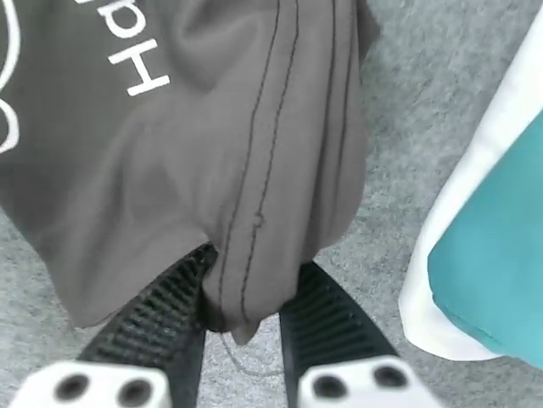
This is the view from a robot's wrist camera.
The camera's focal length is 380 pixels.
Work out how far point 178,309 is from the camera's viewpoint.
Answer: Approximately 9.8 centimetres.
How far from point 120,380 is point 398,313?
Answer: The distance is about 15.8 centimetres.
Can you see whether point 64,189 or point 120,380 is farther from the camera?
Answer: I'd go with point 64,189.
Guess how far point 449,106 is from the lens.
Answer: About 15.9 centimetres.
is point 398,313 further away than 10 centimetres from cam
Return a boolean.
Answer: True
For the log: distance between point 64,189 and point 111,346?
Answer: About 10.2 centimetres apart.
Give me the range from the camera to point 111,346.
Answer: 8.4 centimetres from the camera.
